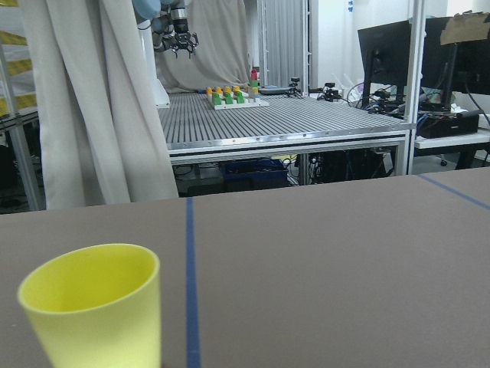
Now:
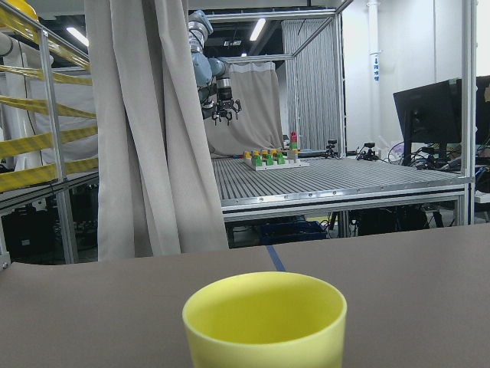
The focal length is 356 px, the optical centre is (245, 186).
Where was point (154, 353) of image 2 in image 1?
hidden
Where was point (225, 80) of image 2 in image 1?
[180, 11]
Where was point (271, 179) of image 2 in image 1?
[228, 119]
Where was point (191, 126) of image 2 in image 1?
[132, 68]
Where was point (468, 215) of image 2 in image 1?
[407, 159]
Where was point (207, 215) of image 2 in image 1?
[155, 158]
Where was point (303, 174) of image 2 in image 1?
[260, 115]
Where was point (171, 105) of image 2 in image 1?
[111, 44]
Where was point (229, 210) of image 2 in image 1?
[178, 153]
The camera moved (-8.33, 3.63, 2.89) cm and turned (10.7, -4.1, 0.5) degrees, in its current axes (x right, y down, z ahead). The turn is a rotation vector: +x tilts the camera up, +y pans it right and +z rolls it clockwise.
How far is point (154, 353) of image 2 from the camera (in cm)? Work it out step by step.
Match in image 1: hidden, so can't triangulate
Depth by eye ~ 28.8 cm
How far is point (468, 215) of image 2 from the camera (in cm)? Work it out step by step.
Match in image 1: (407, 159)
Lens distortion: small
Corrected for the turn = (407, 159) rotated by (-10.7, 4.1, -0.5) degrees = (439, 224)
Shift in x = 439 - 468 = -29 px
Pixels from centre = 439 - 245 = 194 px
Depth = (focal length * move right - pixels from centre * move ahead) / shift = (356 * (-8.33) - 194 * 2.89) / (-29) = (-2965.48 - 560.66) / (-29) = -3526.14 / (-29) = 121.6 cm
